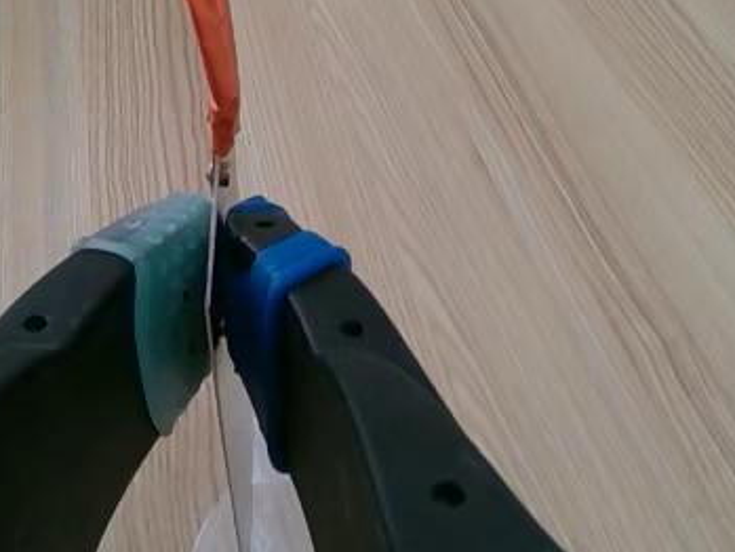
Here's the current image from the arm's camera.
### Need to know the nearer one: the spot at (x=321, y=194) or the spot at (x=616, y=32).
The spot at (x=321, y=194)

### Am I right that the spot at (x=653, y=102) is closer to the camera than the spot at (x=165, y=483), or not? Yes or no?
No

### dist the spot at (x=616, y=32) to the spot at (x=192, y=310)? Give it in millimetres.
503 mm

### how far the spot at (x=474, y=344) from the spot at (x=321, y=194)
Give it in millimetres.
122 mm

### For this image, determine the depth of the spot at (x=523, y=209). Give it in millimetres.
459 mm

